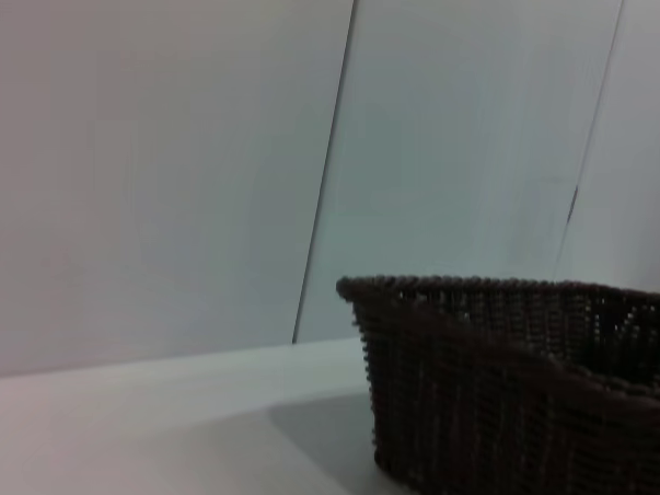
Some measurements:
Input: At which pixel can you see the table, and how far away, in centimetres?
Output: 145,430, 40cm
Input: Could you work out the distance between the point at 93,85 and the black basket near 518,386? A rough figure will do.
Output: The 3D distance between the point at 93,85 and the black basket near 518,386 comes to 30cm.
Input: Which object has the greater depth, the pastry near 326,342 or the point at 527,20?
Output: I can't answer that: there isn't a pastry in the photo.
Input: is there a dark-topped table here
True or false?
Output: false
